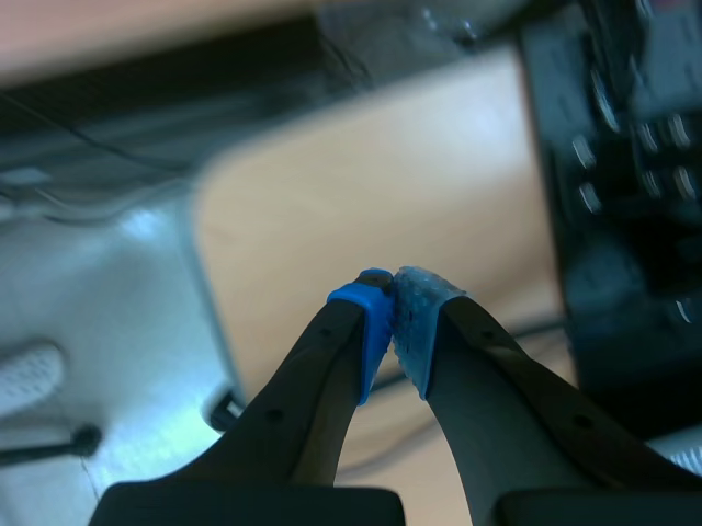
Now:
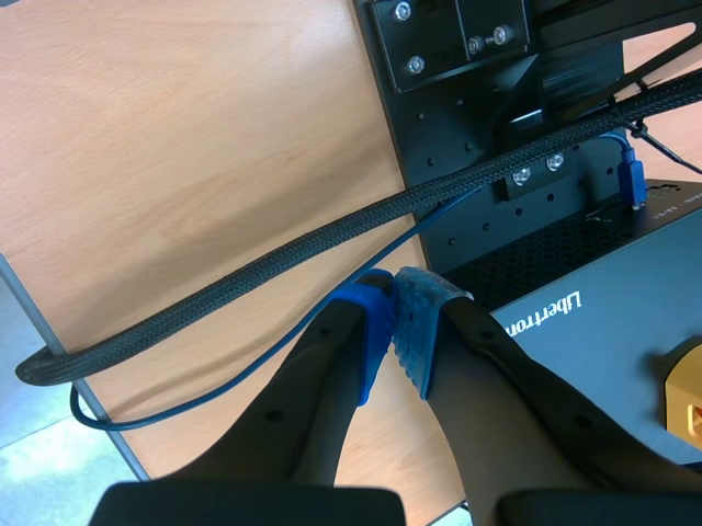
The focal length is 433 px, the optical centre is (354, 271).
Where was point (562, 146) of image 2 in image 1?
out of view
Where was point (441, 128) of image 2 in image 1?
[603, 256]
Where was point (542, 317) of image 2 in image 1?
out of view
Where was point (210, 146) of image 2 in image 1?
[394, 253]
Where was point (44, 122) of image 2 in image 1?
[274, 224]
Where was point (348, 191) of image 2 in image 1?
[506, 303]
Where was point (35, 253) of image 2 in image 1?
[243, 324]
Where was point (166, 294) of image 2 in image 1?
hidden
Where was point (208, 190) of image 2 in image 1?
hidden
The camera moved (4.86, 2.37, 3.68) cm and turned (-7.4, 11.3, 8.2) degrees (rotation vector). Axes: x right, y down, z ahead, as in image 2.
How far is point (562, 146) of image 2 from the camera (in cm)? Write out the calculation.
In image 1: out of view, so can't triangulate
Estimated depth ≈ 23.4 cm
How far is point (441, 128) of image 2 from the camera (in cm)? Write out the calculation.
In image 1: (603, 256)
Lens distortion: small
With the camera's turn undone = (603, 256) rotated by (7.4, -11.3, -8.2) degrees = (495, 176)
Parallax in x = 495 − 441 = 54 px
Pixels from centre = 495 − 354 = 141 px
Depth = (focal length × move right − pixels from centre × move ahead) / parallax = (433 × 4.86 − 141 × 3.68) / 54 = (2104.38 − 518.88) / 54 = 1585.5 / 54 = 29.4 cm
